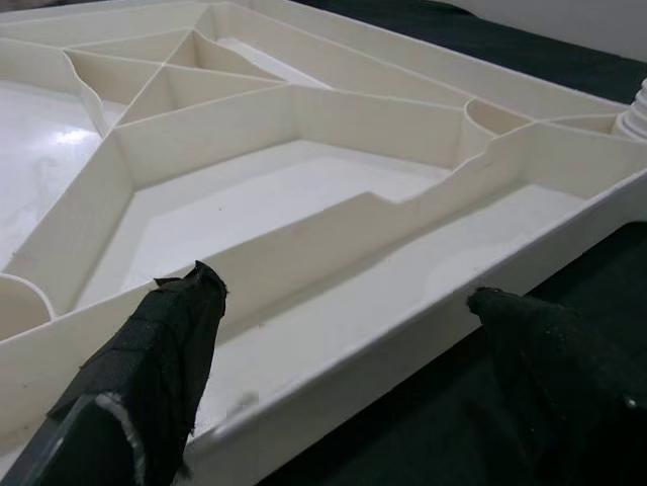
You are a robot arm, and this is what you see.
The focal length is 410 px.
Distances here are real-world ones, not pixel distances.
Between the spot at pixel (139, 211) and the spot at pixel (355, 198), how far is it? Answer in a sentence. The 3D distance between the spot at pixel (355, 198) and the spot at pixel (139, 211) comes to 11.6 centimeters.
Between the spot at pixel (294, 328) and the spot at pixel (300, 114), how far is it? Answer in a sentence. The 3D distance between the spot at pixel (300, 114) and the spot at pixel (294, 328) comes to 15.9 centimeters.
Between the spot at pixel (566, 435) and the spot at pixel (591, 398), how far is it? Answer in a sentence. The 3D distance between the spot at pixel (591, 398) and the spot at pixel (566, 435) comes to 0.9 centimeters.
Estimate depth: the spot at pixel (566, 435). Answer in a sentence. The z-distance from the camera to the spot at pixel (566, 435) is 6.7 centimeters.
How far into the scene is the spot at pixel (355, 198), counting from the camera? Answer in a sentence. Relative to the camera, the spot at pixel (355, 198) sits at a depth of 15.6 centimeters.
